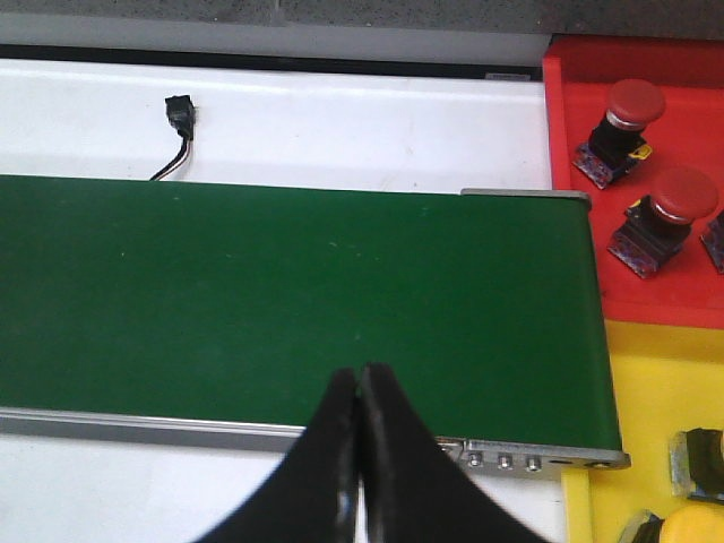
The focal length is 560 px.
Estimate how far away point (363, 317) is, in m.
0.307
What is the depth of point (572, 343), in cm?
29.6
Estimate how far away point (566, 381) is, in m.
0.287
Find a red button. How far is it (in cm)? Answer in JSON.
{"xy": [637, 102], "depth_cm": 36.2}
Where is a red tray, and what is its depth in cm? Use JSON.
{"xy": [684, 296], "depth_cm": 37.5}
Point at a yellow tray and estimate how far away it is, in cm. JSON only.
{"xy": [668, 367], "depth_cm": 35.3}
